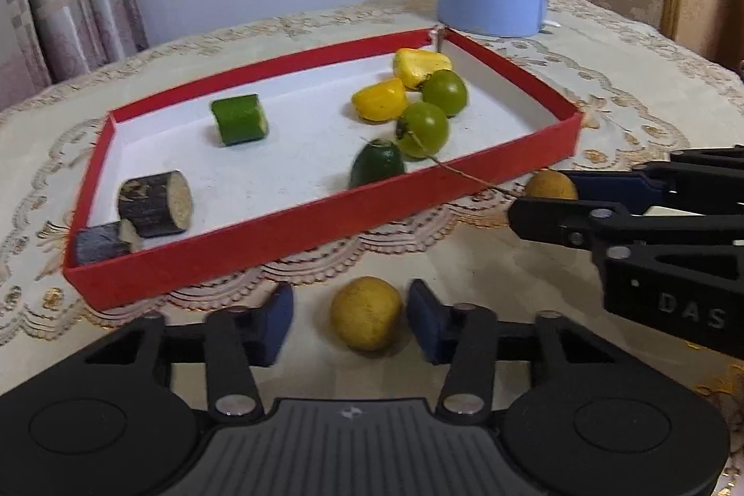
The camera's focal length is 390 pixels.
Question: Tell me the width of the yellow fruit in the real world.
Answer: 2.8 centimeters

Question: Compare the red tray with the yellow fruit: which one is closer to the camera?
Answer: The yellow fruit

Question: What's the depth to the counter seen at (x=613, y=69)?
Answer: 36.3 centimeters

